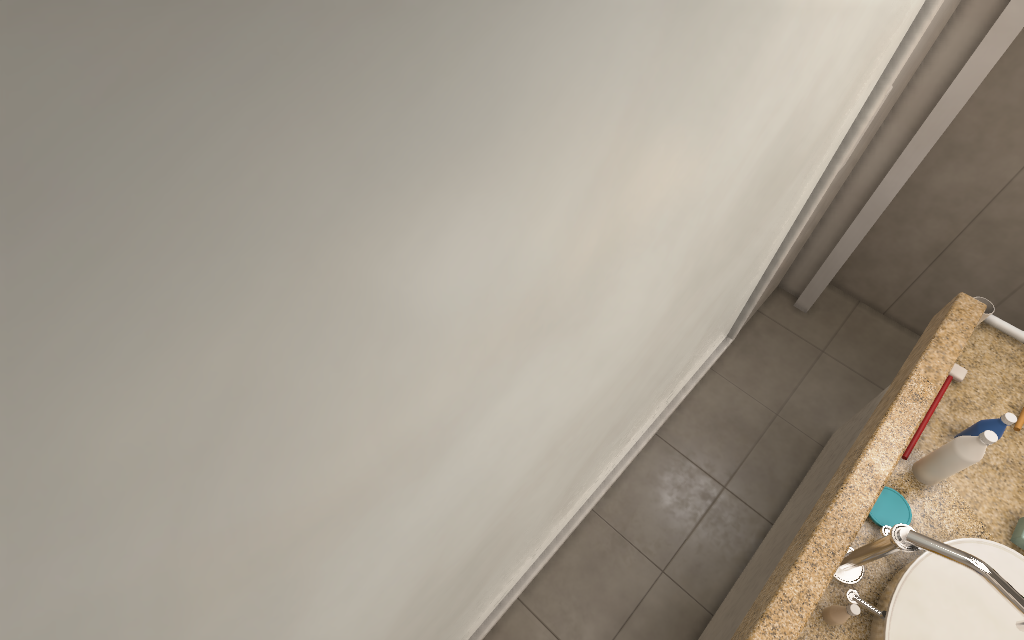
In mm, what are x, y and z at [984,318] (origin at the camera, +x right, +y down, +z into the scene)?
(1441, -5, 1774)

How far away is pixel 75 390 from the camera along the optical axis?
17.1 cm

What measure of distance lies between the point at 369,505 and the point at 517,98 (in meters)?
0.28

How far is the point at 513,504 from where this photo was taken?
76.9 centimetres

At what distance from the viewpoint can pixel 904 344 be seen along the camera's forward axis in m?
2.83

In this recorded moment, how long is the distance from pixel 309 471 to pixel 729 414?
257.5 cm

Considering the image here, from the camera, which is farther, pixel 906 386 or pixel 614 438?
pixel 906 386

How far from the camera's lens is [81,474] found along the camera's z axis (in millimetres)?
191

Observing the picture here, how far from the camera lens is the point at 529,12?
0.737 ft

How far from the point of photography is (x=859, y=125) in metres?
1.09

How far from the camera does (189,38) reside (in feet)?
0.45

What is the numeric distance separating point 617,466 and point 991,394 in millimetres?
1164

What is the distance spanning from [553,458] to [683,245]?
0.34 meters

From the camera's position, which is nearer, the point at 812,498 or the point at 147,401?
the point at 147,401

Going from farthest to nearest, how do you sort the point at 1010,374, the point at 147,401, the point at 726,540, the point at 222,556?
the point at 726,540
the point at 1010,374
the point at 222,556
the point at 147,401

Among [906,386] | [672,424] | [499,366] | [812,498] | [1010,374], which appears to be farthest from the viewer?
[672,424]

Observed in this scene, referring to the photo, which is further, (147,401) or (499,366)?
(499,366)

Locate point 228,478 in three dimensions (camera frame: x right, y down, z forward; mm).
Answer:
(-124, 69, 254)

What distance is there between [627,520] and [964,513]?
44.92 inches

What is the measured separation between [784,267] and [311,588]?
8.823 feet

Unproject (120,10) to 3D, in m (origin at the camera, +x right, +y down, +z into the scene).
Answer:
(-0.084, -0.066, 0.125)

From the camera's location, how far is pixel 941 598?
4.324 ft

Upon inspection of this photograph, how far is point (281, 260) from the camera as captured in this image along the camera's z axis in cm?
20.2
